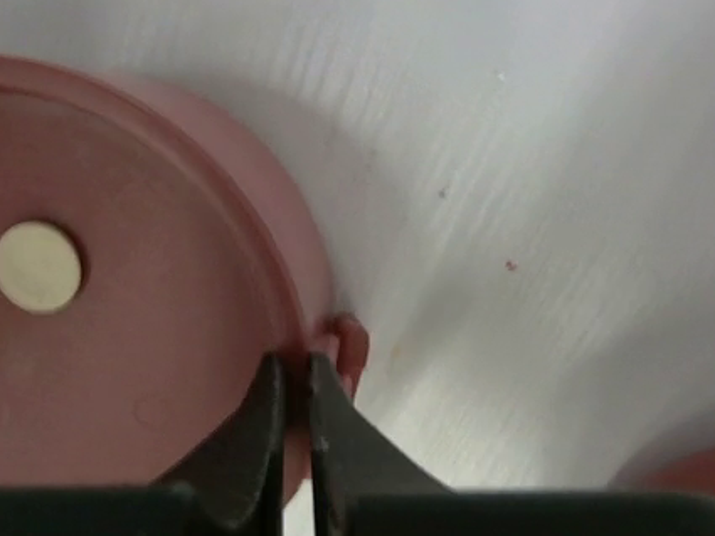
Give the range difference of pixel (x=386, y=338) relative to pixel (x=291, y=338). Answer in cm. 6.8 centimetres.
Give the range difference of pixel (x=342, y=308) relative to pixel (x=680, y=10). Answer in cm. 3.3 centimetres.
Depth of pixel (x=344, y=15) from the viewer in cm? 18.8 centimetres.
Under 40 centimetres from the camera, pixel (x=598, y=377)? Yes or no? Yes.
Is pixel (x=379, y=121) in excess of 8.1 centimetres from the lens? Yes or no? Yes.
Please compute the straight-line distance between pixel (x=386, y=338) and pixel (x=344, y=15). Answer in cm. 9.6 centimetres.
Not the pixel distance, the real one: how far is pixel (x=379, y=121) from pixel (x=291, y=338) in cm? 8.1 centimetres.
